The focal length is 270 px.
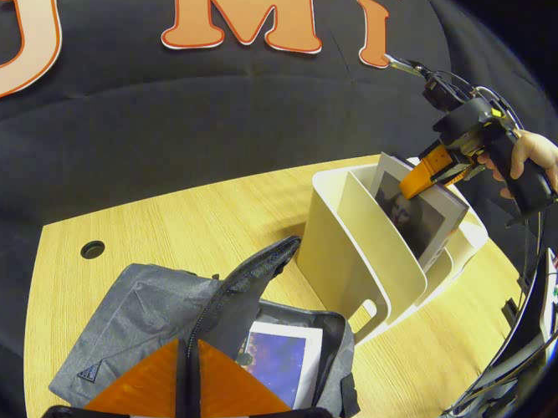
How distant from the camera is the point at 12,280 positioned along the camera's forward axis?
39.9 cm

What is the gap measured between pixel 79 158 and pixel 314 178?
438mm

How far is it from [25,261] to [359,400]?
2.582 feet

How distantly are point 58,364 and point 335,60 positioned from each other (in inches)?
37.40

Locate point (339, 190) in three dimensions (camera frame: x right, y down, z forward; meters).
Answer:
(0.105, -0.037, 0.452)

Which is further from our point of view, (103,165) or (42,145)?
(103,165)

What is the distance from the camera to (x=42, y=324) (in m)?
0.267

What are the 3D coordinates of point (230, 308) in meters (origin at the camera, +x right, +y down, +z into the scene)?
(-0.030, 0.076, 0.169)

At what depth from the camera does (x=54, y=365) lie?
0.220 m

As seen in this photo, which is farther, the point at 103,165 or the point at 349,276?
the point at 103,165

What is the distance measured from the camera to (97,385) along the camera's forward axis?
20.3 cm

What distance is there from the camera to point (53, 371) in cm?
21.1

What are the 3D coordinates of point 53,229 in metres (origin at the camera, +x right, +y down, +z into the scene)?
(-0.511, 0.042, 0.452)

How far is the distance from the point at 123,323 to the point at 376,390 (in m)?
0.406

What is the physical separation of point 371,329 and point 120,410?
33.7 cm

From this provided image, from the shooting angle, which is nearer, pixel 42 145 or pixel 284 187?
pixel 42 145

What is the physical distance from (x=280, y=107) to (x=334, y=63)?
234 millimetres

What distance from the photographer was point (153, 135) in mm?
482

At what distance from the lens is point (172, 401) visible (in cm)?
6.7

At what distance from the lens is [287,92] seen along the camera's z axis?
59.9 centimetres

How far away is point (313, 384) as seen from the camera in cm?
27.9
